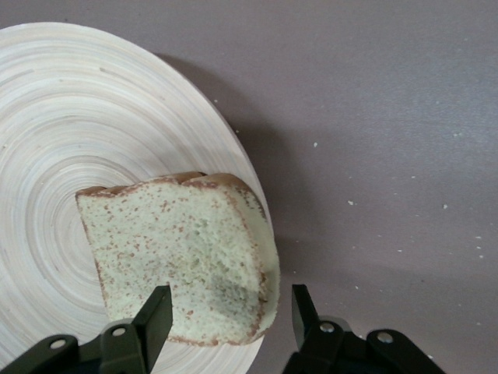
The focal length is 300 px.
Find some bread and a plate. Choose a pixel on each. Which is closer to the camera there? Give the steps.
Bread: at (189, 231), depth ≈ 17.6 cm
Plate: at (96, 113), depth ≈ 20.8 cm
Compare the depths: 17.6 < 20.8
Answer: bread
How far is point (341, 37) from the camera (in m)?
0.185
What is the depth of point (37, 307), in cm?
26.0
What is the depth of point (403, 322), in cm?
20.7
